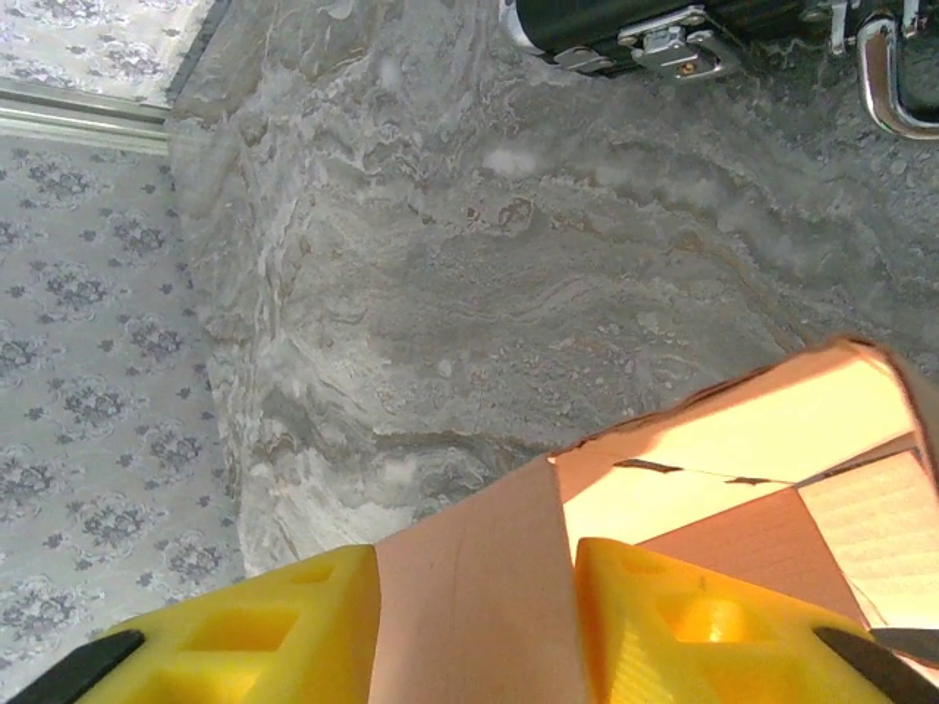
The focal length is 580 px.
Sorting detections by x descending, would the latch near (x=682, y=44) come after or before an object sitting exactly at the image centre?
[a] after
[b] before

b

If this photo were mirrored by mistake, on which side of the latch would the glossy chrome metal handle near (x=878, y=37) appear, right or left?
[a] right
[b] left

b

To come at the glossy chrome metal handle from its side facing away from the gripper, should you approach it from its left or right, in the camera's view?
[a] left
[b] right

b

